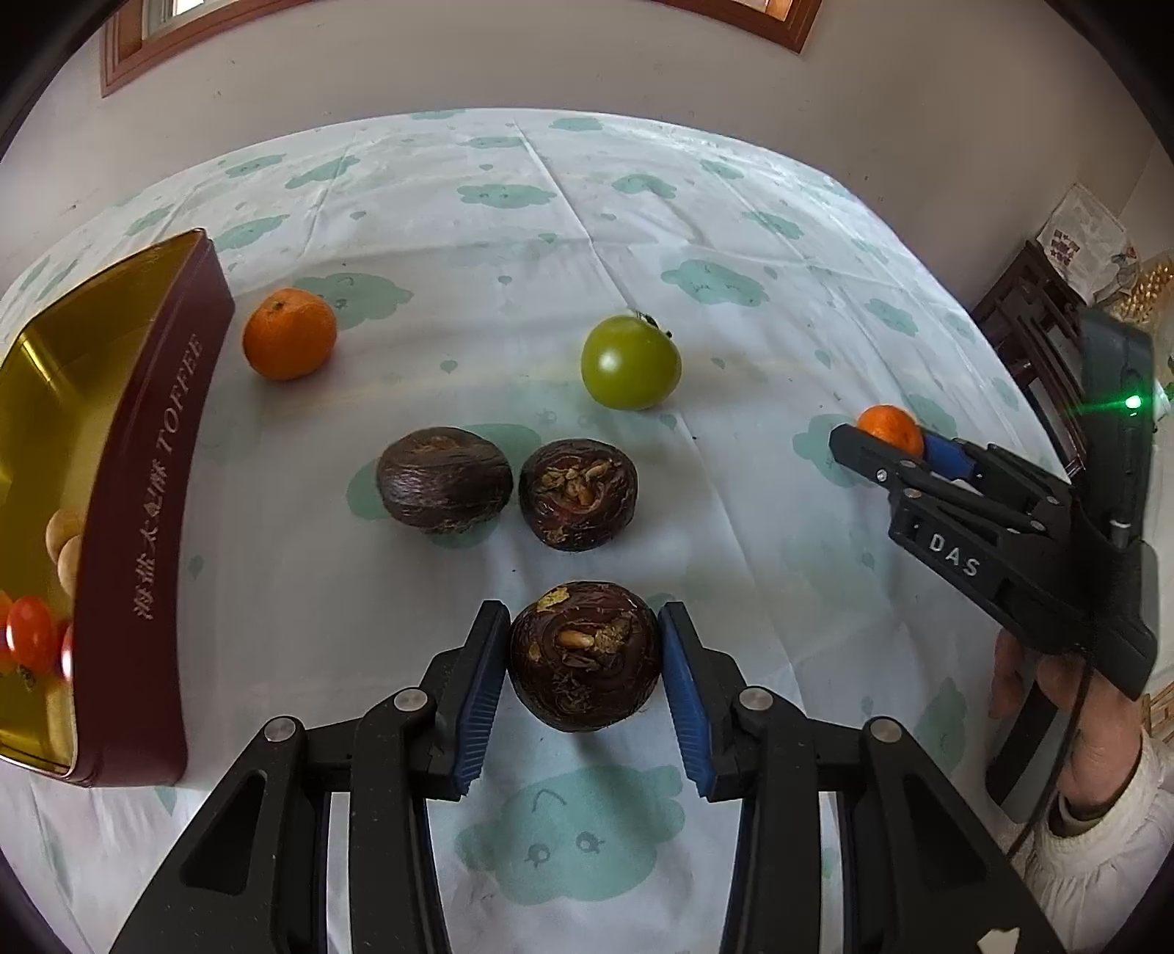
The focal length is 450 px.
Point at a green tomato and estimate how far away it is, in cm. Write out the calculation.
Location: (630, 362)
Opposite edges: (581, 378), (676, 347)
Size in pixels = √((676 − 581)² + (378 − 347)²) = 100 px
Real size ≈ 3.7 cm
Distance = focal length × real size ÷ size in pixels = 450 × 3.7 ÷ 100 = 16.6 cm
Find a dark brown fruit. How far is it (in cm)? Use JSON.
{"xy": [582, 654], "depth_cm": 10.0}
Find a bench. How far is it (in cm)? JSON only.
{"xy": [734, 219], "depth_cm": 30.1}
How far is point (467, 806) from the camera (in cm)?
10.2
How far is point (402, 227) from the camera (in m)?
0.218
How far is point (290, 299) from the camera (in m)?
0.137
